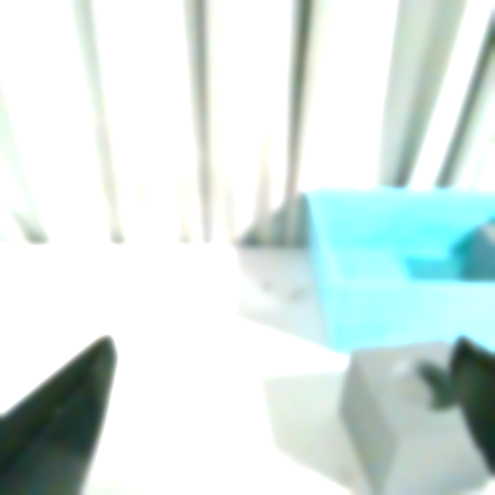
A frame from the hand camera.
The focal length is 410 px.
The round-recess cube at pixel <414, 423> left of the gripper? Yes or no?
No
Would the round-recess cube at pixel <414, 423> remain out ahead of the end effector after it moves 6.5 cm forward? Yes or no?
Yes
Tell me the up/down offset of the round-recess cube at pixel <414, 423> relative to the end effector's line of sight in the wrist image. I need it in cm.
Down: 17.8 cm
